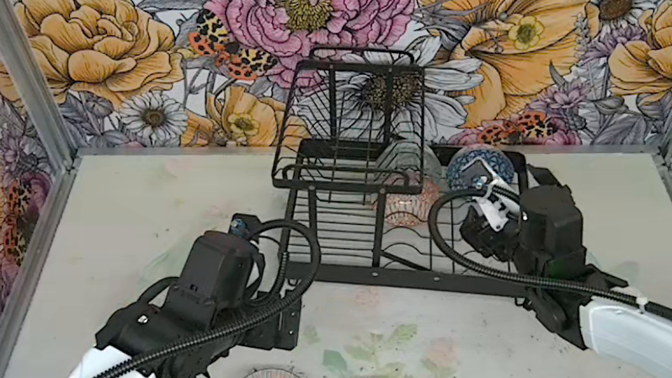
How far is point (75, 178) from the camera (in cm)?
120.2
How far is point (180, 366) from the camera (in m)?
0.55
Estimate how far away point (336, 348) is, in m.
0.98
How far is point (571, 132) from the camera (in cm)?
126.3
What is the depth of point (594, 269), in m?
0.72
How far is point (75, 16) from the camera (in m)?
1.05
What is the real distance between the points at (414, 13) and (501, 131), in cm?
32.7
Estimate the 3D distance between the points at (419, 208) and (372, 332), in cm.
25.1
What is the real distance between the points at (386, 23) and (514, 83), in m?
0.27
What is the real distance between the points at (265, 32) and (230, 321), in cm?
59.4
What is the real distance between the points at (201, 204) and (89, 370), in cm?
66.4
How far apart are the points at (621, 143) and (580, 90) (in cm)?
17.8
